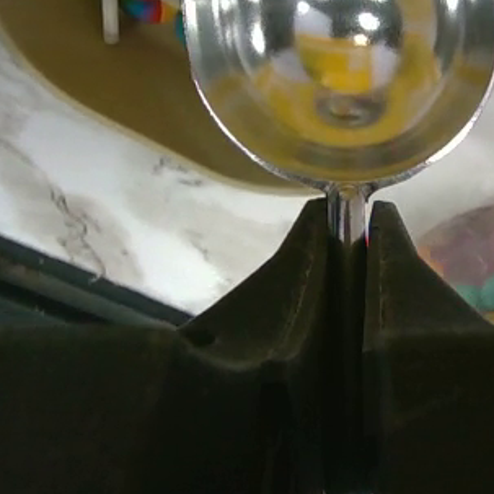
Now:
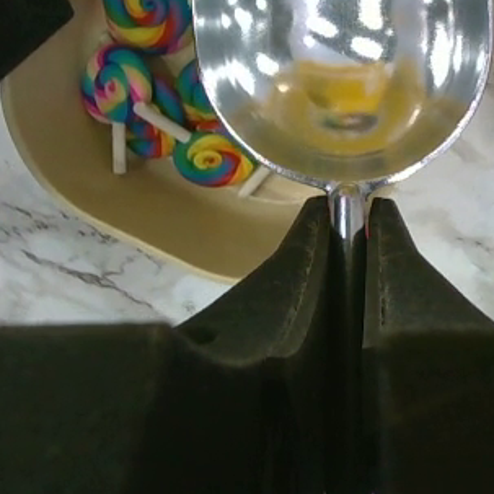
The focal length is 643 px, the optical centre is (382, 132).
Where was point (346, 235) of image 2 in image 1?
moved
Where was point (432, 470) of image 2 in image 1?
on the gripper
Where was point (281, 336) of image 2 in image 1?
on the gripper
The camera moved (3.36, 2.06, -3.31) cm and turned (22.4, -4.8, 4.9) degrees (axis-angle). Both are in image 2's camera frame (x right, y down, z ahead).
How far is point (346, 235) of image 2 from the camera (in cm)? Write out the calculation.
In image 1: it moved, so can't triangulate
Depth: about 11.6 cm
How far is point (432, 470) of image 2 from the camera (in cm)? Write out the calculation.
In image 1: it moves with the camera, so can't triangulate
Depth: about 3.0 cm
